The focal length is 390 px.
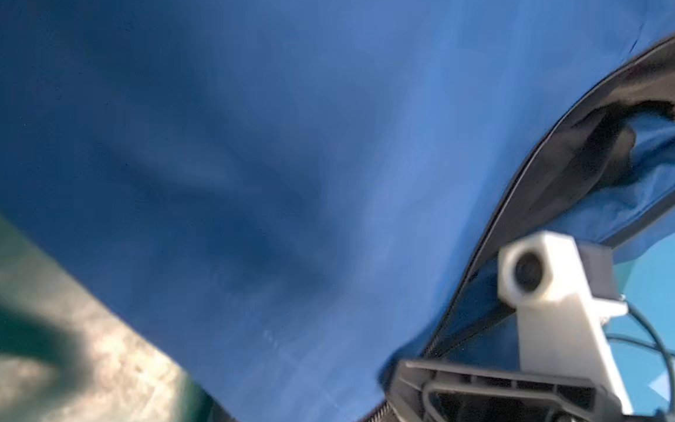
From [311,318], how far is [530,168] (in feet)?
0.489

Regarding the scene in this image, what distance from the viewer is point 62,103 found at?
0.073m

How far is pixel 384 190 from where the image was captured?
0.396 ft

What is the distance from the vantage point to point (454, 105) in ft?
0.433

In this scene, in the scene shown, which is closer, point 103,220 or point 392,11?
point 103,220

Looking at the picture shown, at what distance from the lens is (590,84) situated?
209 mm

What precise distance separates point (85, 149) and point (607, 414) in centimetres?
18.5

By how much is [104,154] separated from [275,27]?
0.045 metres

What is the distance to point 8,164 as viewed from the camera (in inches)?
2.74

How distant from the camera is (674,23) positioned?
0.223 m

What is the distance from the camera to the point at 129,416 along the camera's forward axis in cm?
10.6

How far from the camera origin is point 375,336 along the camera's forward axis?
0.138 meters

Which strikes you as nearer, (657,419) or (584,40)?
(657,419)

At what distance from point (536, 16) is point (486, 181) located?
0.059 meters

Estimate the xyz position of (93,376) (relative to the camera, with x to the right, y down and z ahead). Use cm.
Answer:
(-6.4, 4.0, 9.6)

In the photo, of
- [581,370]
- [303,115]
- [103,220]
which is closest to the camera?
[103,220]

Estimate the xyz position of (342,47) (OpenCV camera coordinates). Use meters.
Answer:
(0.001, -0.038, 0.101)

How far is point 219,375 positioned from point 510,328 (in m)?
0.170

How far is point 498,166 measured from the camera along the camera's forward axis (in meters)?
0.177

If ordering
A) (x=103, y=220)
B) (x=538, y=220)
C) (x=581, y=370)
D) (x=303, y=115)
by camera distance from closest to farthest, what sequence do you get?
(x=103, y=220), (x=303, y=115), (x=581, y=370), (x=538, y=220)

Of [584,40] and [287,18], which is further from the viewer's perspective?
[584,40]

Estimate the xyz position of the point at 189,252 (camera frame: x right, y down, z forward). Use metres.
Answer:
(-0.035, 0.009, 0.090)

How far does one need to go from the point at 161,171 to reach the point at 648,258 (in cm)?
80.9
